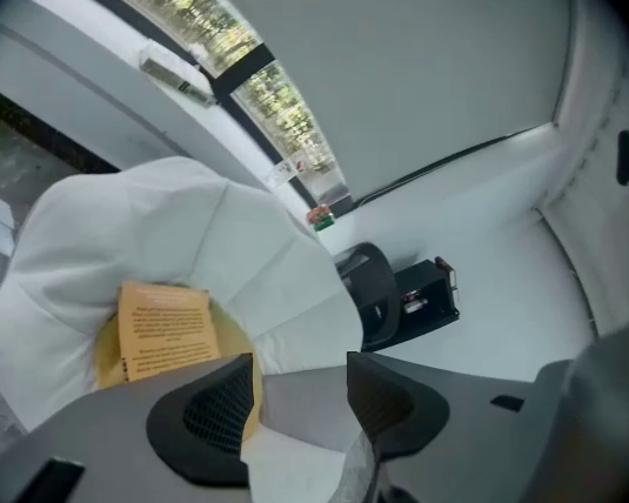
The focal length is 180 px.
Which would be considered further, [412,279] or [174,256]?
[412,279]

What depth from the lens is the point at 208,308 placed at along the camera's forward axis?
11.16 inches

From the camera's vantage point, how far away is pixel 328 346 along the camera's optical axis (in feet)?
1.606

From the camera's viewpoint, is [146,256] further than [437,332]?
No

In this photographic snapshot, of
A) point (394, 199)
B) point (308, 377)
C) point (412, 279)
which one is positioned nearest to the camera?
point (308, 377)

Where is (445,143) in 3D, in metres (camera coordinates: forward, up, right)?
(0.830, 0.624, 0.750)

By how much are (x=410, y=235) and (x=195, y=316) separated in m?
1.218

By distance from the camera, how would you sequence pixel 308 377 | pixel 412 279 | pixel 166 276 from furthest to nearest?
pixel 412 279 > pixel 308 377 > pixel 166 276

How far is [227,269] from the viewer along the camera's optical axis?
407 mm

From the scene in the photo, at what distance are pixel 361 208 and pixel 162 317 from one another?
108.1 centimetres

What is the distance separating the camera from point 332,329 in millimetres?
519

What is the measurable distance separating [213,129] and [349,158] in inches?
24.65

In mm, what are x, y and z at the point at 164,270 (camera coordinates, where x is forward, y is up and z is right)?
(259, -31, -274)

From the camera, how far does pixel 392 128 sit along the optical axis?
2.391ft

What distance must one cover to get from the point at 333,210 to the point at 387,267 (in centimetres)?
48.7

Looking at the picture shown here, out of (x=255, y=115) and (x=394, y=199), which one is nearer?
(x=255, y=115)

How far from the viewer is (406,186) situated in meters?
1.008

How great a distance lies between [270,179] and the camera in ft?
1.940

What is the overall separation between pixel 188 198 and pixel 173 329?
9.23 inches

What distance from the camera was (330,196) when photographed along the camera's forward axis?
1136 mm

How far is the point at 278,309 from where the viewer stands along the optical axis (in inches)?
18.89

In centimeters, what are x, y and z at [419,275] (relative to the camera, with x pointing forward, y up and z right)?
(122.2, -16.8, 77.9)

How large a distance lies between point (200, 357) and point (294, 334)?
0.291m
